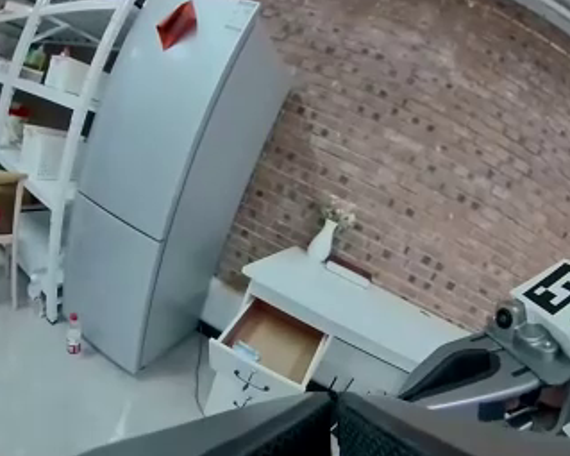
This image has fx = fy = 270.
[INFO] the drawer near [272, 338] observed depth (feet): 3.3
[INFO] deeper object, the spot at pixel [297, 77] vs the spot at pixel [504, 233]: spot at pixel [297, 77]
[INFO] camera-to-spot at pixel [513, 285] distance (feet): 3.9
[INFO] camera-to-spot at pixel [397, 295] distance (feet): 4.5
